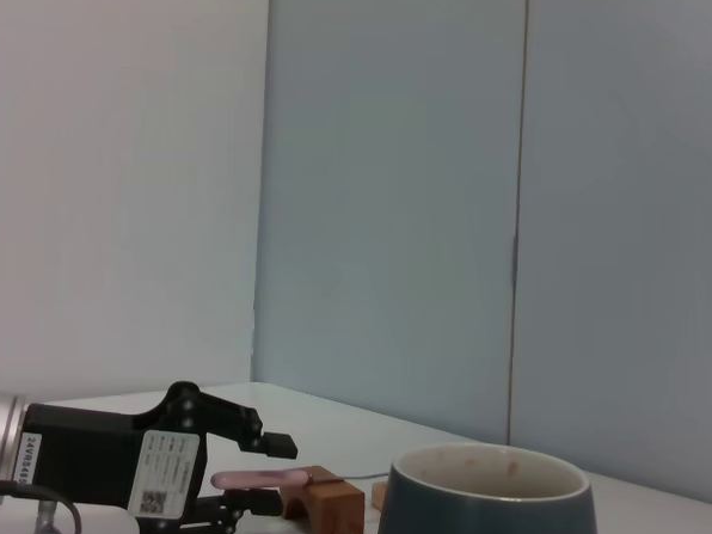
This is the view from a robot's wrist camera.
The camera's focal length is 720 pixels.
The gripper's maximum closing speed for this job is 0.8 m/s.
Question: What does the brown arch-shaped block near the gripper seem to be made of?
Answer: It seems to be made of wood.

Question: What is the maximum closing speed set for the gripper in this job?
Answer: The maximum closing speed is 0.8 m/s.

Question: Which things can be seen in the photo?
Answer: A black robot gripper, a pink-handled utensil, wooden blocks, a dark cup with a pale inside, a white table and pale panels are in view.

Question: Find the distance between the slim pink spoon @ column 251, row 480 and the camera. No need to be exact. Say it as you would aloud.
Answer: four hundred thirteen millimetres

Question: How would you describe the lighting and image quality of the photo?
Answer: The lighting is soft and rather dull, and the image looks slightly soft but clear enough to make out the main objects.

